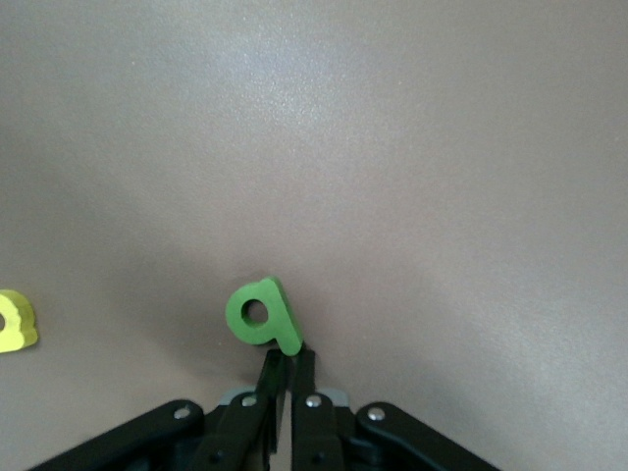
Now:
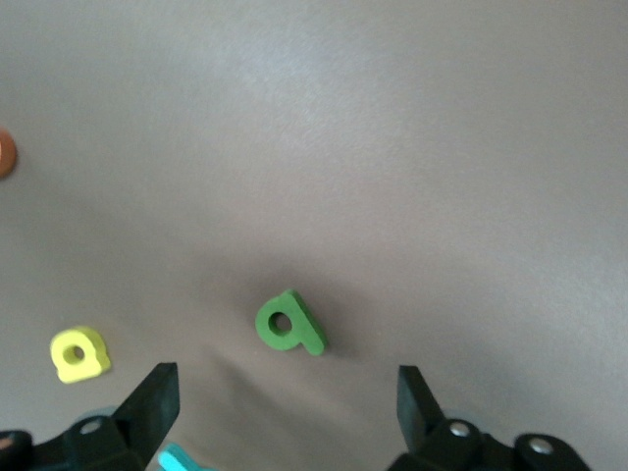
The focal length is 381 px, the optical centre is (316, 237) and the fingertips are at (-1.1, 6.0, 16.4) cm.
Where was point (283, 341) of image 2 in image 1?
[254, 333]
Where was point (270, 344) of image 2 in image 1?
[238, 336]
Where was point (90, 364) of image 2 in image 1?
[11, 335]
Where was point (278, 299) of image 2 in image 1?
[257, 285]
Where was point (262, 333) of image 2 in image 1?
[232, 321]
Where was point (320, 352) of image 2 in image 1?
[295, 352]
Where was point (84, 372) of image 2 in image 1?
[3, 344]
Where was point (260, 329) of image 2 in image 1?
[230, 316]
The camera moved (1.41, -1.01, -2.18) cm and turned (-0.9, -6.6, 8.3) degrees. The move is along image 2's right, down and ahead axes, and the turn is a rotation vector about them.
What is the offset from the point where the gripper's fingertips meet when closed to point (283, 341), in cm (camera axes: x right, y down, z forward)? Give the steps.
In image 1: (254, 333)
Lens distortion: small
With the camera's turn undone = (254, 333) rotated by (0.9, 6.6, -8.3) degrees = (312, 330)
Parallax in x = 312 - 283 = 29 px
Pixels from centre = 312 - 316 = -4 px
Depth = (focal length * move right - pixels from centre * move ahead) / parallax = (381 * 1.41 - (-4) * (-2.18)) / 29 = (537.21 - 8.72) / 29 = 528.49 / 29 = 18.2 cm
Right of the camera = (x - centre x) * depth / focal length = (283 - 316) * 18.2 / 381 = -1.6 cm
Down from the camera = (y - centre y) * depth / focal length = (341 - 237) * 18.2 / 381 = 5.0 cm
Offset = (right, down, depth) - fingertips = (-1.6, 5.0, 18.2) - (-1.1, 6.0, 16.4) = (-0.5, -1.0, 1.8) cm
Between the fingers? no
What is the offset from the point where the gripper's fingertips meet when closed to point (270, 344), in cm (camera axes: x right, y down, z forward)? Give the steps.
In image 1: (238, 336)
Lens distortion: small
With the camera's turn undone = (238, 336) rotated by (0.9, 6.6, -8.3) degrees = (297, 335)
Parallax in x = 297 - 270 = 27 px
Pixels from centre = 297 - 316 = -19 px
Depth = (focal length * move right - pixels from centre * move ahead) / parallax = (381 * 1.41 - (-19) * (-2.18)) / 27 = (537.21 - 41.42) / 27 = 495.79 / 27 = 18.4 cm
Right of the camera = (x - centre x) * depth / focal length = (270 - 316) * 18.4 / 381 = -2.2 cm
Down from the camera = (y - centre y) * depth / focal length = (344 - 237) * 18.4 / 381 = 5.2 cm
Offset = (right, down, depth) - fingertips = (-2.2, 5.2, 18.4) - (-1.1, 6.0, 16.4) = (-1.1, -0.8, 2.0) cm
Between the fingers? no
